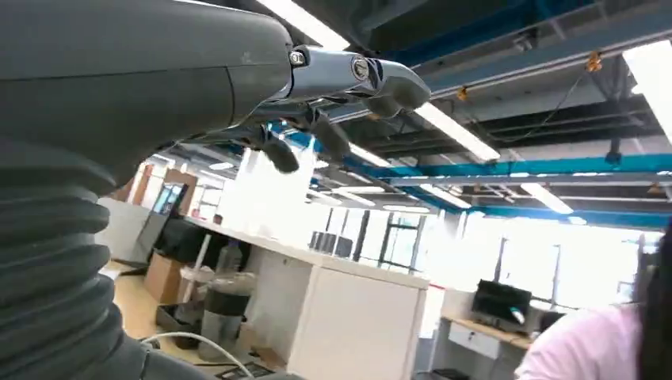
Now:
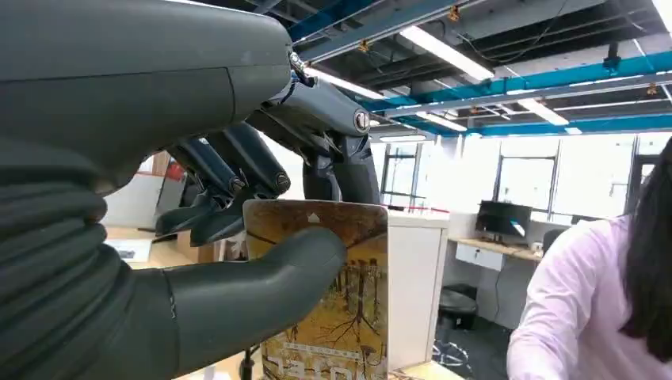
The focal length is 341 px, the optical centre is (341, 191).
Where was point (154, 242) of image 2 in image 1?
[122, 275]
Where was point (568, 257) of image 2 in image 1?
[567, 341]
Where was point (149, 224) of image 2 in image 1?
[127, 256]
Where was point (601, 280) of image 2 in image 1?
[605, 376]
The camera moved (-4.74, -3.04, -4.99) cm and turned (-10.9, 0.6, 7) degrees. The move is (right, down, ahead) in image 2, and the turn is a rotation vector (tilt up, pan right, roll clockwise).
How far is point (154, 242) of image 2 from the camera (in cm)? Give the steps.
Match in image 1: (122, 275)
Lens distortion: small
Without the rotation = (122, 275) rotated by (10.9, -0.6, -7) degrees = (132, 234)
Disparity in x = 132 − 154 = -22 px
Pixels from centre = 132 − 341 = -209 px
Depth = (focal length × move right − pixels from centre × move ahead) ÷ disparity = (341 × (-4.74) − (-209) × (-4.99)) ÷ (-22) = (-1616.34 − 1042.91) ÷ (-22) = -2659.25 ÷ (-22) = 120.9 cm
